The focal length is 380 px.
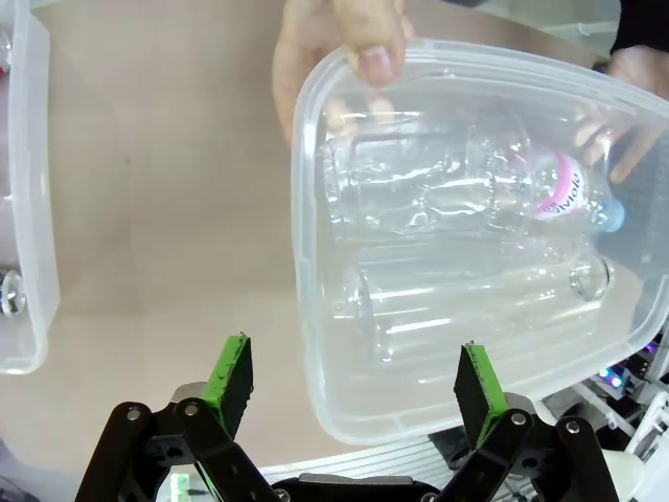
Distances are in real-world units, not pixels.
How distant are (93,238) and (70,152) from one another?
90mm

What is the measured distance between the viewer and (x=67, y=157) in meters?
0.292

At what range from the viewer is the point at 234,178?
34.6 cm

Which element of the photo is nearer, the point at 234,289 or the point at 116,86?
the point at 116,86

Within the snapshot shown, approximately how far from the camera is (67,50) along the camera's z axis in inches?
10.07

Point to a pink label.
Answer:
[561, 188]

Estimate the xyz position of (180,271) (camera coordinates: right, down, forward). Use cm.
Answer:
(-15.6, 1.5, 36.2)

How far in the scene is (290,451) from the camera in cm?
48.4

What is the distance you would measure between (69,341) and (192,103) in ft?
0.972

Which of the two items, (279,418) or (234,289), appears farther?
(279,418)

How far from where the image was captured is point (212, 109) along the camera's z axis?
1.044ft

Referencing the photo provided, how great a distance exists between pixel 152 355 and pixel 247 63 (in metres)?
0.322

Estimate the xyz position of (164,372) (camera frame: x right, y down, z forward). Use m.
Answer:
(-0.196, 0.134, 0.394)

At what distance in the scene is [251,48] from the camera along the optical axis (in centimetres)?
30.7

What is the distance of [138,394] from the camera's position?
0.396 metres

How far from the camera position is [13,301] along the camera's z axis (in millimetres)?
310

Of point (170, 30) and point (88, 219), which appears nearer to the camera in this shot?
point (170, 30)

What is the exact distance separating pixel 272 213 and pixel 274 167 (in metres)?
0.045
